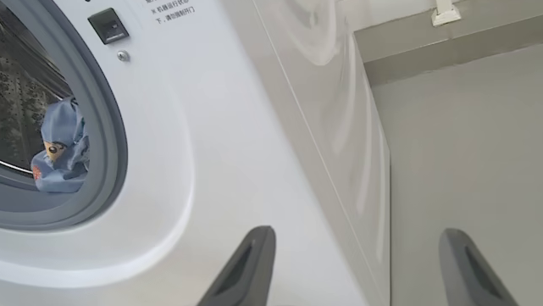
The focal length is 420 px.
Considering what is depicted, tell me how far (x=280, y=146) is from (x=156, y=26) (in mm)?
118

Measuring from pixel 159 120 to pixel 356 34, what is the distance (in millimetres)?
843

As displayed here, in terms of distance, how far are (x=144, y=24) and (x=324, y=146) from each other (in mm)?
184

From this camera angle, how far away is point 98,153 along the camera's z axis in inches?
15.51

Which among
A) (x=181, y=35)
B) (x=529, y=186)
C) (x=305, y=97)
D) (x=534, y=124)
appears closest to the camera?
(x=181, y=35)

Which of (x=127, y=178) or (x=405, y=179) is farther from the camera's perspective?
(x=405, y=179)

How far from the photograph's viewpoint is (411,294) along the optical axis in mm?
520

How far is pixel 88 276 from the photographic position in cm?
50.6

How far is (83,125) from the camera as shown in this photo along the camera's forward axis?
46.8 cm

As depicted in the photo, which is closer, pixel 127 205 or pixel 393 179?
pixel 127 205

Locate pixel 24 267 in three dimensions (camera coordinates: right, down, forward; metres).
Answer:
(-0.289, 0.136, 0.530)

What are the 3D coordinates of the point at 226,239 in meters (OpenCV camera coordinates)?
(-0.042, 0.083, 0.405)

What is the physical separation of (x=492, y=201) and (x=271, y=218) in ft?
1.29

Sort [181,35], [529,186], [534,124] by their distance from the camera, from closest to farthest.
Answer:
1. [181,35]
2. [529,186]
3. [534,124]

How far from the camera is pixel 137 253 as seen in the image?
47.1 cm

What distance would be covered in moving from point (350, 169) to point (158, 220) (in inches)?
8.18

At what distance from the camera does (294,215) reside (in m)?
0.37

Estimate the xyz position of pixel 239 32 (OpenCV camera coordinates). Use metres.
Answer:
(-0.020, -0.080, 0.287)

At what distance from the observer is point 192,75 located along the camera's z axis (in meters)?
0.31

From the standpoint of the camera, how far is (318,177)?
14.50 inches

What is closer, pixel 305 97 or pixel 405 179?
pixel 305 97

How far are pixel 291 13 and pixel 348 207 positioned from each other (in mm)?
199

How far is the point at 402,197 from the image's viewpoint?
67.4 cm
